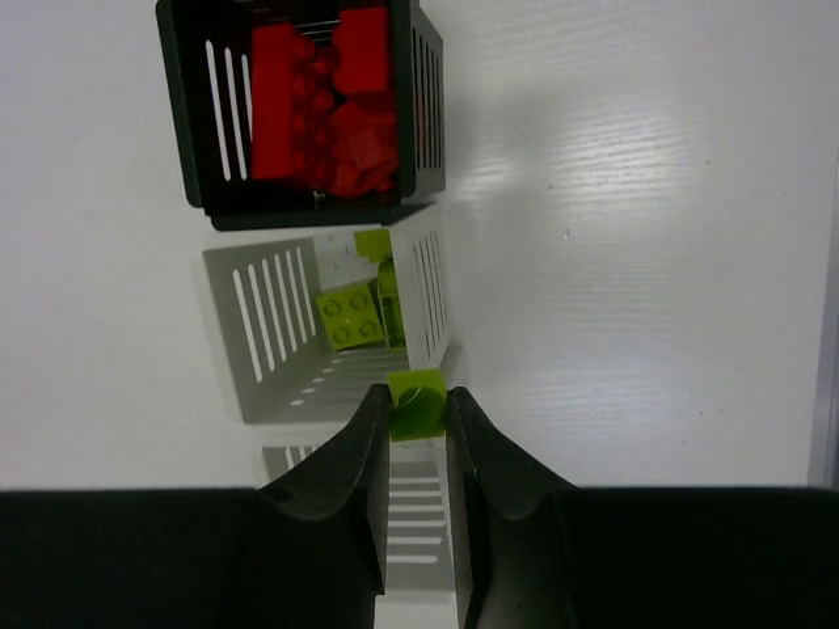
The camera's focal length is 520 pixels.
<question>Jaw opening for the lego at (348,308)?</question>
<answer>Looks like 0.031 metres.</answer>
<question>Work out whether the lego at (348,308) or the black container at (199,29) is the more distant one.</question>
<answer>That's the lego.</answer>
